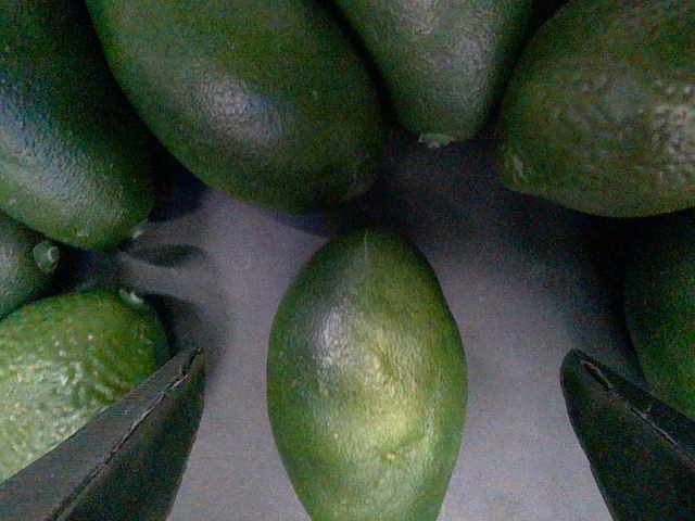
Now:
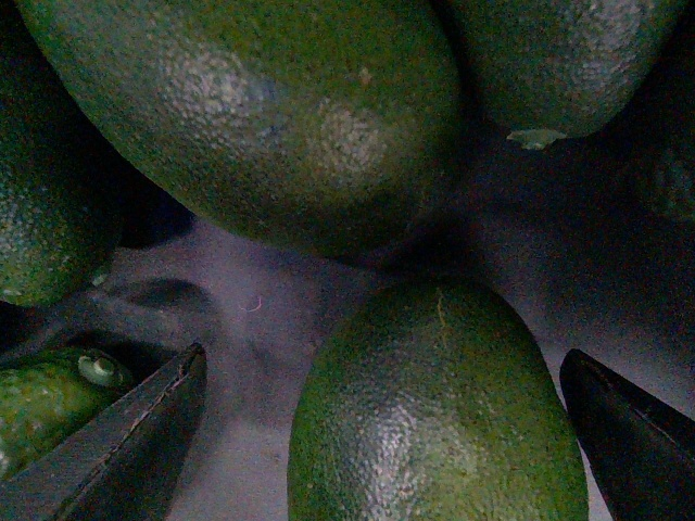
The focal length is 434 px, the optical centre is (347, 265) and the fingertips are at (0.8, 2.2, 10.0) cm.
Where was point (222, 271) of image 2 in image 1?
[221, 239]
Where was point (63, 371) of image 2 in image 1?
[109, 294]
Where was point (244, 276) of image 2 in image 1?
[238, 242]
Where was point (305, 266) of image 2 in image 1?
[283, 235]
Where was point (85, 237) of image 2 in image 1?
[133, 200]
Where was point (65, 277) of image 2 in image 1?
[118, 226]
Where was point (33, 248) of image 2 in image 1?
[101, 203]
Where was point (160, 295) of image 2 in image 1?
[174, 259]
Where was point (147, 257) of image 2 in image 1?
[164, 229]
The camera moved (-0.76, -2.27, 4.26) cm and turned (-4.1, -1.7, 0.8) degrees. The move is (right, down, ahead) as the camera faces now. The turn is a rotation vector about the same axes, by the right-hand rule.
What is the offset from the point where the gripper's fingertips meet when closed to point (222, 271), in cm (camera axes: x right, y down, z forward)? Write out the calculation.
Same point in image 1: (221, 239)
Lens distortion: small
Corrected for the turn = (221, 239) rotated by (4.1, 1.7, -0.8) degrees = (233, 210)
Shift in y = 210 − 271 = -61 px
Pixels from centre = 210 − 265 = -55 px
Depth = (focal length × move down − pixels from centre × move ahead) / shift = (434 × (-2.27) − (-55) × 4.26) / (-61) = (-985.18 − (-234.3)) / (-61) = -750.88 / (-61) = 12.3 cm
Right of the camera = (x − centre x) × depth / focal length = (222 − 347) × 12.3 / 434 = -3.5 cm
Down from the camera = (y − centre y) × depth / focal length = (271 − 265) × 12.3 / 434 = 0.2 cm
From the fingertips = (right, down, depth) − fingertips = (-3.5, 0.2, 12.3) − (0.8, 2.2, 10.0) = (-4.3, -2.0, 2.3) cm
Between the fingers? no
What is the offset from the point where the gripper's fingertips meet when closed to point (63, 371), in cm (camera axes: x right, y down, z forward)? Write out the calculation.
Same point in image 1: (109, 294)
Lens distortion: small
Corrected for the turn = (109, 294) rotated by (4.1, 1.7, -0.8) degrees = (126, 266)
Shift in y = 266 − 371 = -105 px
Pixels from centre = 266 − 265 = 1 px
Depth = (focal length × move down − pixels from centre × move ahead) / shift = (434 × (-2.27) − 1 × 4.26) / (-105) = (-985.18 − 4.26) / (-105) = -989.44 / (-105) = 9.4 cm
Right of the camera = (x − centre x) × depth / focal length = (63 − 347) × 9.4 / 434 = -6.2 cm
Down from the camera = (y − centre y) × depth / focal length = (371 − 265) × 9.4 / 434 = 2.3 cm
From the fingertips = (right, down, depth) − fingertips = (-6.2, 2.3, 9.4) − (0.8, 2.2, 10.0) = (-7.0, 0.1, -0.6) cm
Between the fingers? no
